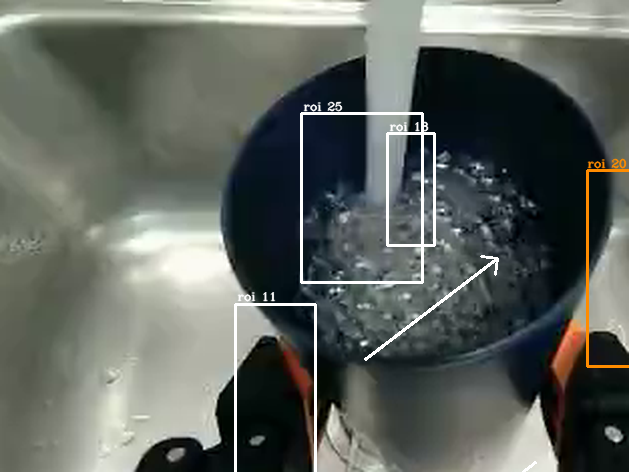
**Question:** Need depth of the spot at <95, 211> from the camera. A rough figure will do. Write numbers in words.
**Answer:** Forty-four centimetres.

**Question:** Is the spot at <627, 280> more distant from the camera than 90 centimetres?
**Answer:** Nope.

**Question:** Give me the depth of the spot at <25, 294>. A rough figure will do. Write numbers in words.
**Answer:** Thirty-nine centimetres.

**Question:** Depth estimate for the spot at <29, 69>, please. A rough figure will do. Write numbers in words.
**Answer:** Thirty-three centimetres.

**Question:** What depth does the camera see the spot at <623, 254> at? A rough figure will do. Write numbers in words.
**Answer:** Forty centimetres.

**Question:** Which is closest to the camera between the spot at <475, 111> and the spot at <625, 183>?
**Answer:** The spot at <475, 111>.

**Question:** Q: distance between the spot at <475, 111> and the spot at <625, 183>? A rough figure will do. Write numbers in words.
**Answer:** Thirty-four centimetres.

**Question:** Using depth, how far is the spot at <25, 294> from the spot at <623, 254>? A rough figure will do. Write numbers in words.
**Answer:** Forty-eight centimetres.

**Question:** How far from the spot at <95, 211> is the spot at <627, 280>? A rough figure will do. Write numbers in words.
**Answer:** Forty-six centimetres.

